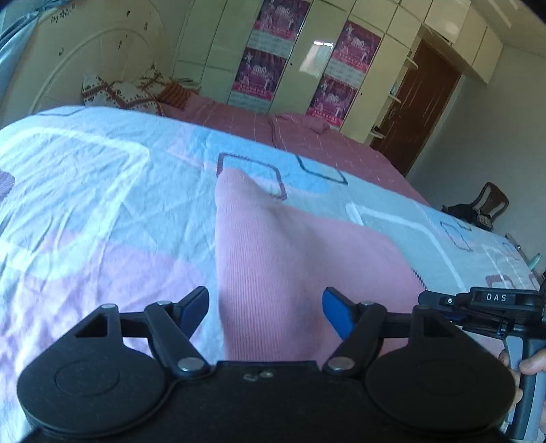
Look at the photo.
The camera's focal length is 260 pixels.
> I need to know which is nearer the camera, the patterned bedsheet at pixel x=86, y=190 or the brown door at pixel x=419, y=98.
The patterned bedsheet.
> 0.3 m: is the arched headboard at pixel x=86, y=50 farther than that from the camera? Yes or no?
Yes.
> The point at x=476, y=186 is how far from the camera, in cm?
215.6 cm.
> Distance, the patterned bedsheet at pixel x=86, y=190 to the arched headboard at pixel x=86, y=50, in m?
0.846 m.
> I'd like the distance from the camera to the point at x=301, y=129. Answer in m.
1.537 m.
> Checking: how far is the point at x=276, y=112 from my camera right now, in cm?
222.8 cm.
